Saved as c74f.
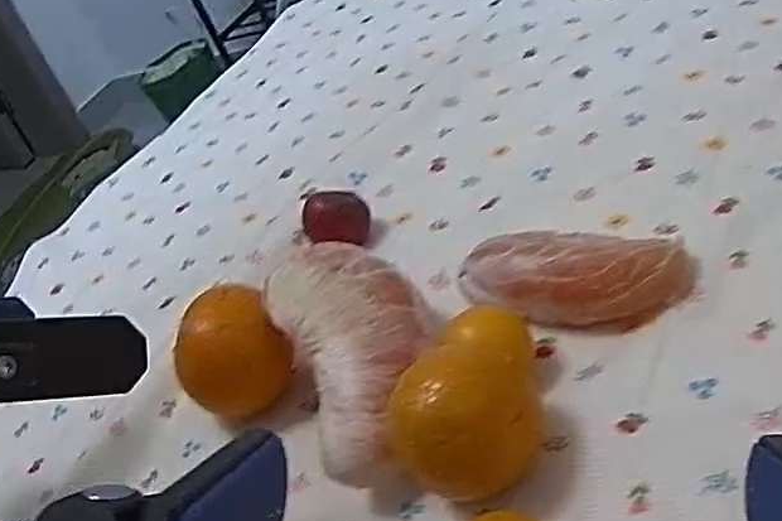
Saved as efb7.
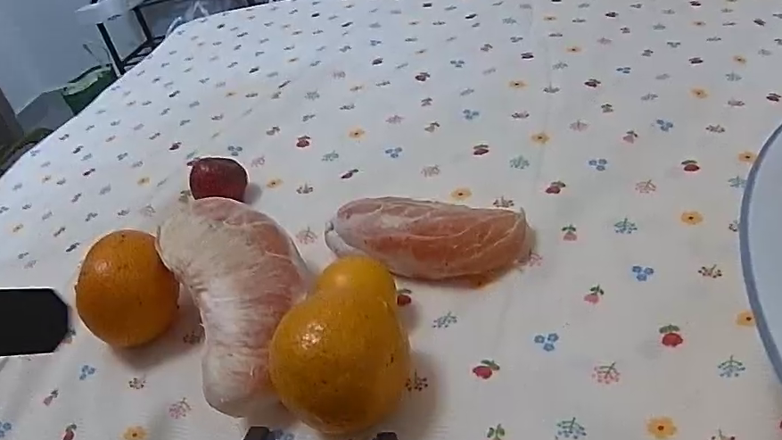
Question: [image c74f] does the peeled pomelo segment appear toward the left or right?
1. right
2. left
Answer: 1

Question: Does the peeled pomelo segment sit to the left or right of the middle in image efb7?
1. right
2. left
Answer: 2

